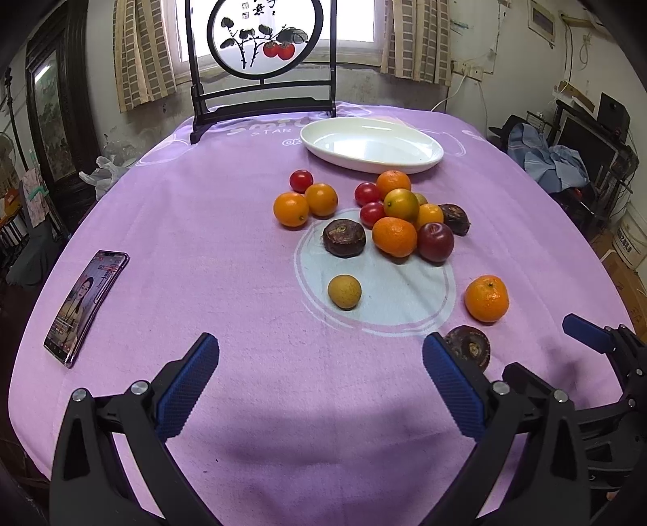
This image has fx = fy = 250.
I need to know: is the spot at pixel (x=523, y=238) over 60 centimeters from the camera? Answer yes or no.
no
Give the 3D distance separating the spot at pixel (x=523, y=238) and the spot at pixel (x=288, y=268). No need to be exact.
Close to 31 centimeters.
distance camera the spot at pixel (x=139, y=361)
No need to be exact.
16 centimeters, roughly.
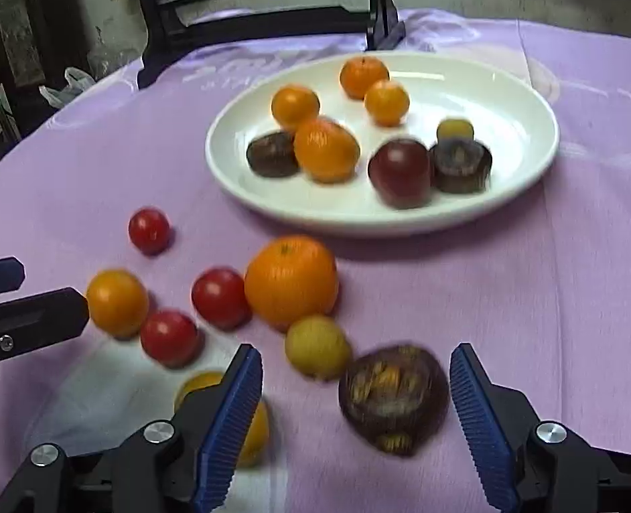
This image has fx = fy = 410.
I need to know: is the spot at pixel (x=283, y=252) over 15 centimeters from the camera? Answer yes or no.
yes
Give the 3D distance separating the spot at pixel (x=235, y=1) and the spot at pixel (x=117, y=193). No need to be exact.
Close to 107 centimeters.
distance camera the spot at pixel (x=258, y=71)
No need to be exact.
44 centimeters, roughly.
